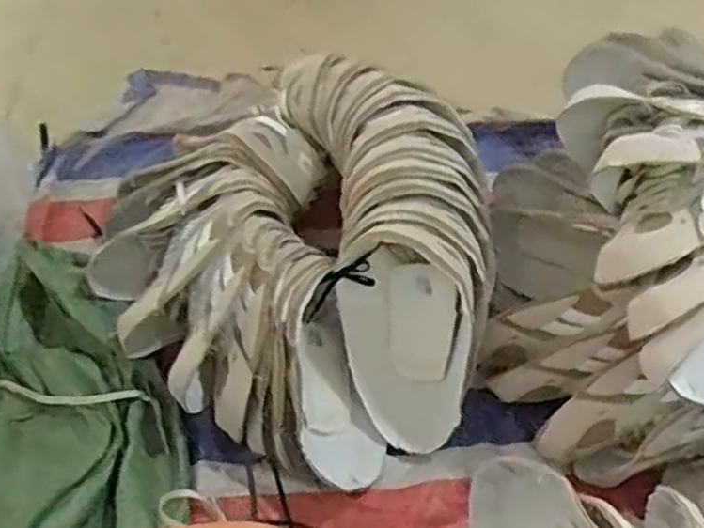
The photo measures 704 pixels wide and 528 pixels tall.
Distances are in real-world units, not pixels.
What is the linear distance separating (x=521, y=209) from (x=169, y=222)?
43.5 centimetres

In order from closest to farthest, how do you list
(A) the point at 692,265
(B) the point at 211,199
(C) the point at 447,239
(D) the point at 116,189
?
(A) the point at 692,265, (C) the point at 447,239, (B) the point at 211,199, (D) the point at 116,189

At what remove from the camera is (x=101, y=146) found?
109.1 cm

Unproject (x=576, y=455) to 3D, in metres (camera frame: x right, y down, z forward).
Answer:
(0.237, 0.202, 0.761)

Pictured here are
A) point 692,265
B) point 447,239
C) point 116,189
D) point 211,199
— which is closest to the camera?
point 692,265

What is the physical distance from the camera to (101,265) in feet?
2.887

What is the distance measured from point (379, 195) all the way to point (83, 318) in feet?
1.215

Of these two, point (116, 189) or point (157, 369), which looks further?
point (116, 189)

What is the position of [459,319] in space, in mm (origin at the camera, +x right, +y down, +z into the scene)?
(117, 61, 792)

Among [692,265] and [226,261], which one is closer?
[692,265]

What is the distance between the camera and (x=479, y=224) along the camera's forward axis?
80.9 centimetres

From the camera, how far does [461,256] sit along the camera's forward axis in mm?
769

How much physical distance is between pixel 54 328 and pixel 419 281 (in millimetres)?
423

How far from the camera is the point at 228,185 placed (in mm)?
872

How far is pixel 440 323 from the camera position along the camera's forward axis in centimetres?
80.0

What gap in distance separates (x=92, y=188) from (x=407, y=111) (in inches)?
18.94

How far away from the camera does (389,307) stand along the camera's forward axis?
2.680ft

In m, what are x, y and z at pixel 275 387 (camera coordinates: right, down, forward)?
(-0.080, 0.130, 0.773)

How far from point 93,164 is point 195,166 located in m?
0.232

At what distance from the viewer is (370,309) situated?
821 mm

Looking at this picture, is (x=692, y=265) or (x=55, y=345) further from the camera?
(x=55, y=345)

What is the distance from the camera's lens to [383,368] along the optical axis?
81.7 centimetres

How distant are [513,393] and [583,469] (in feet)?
0.349
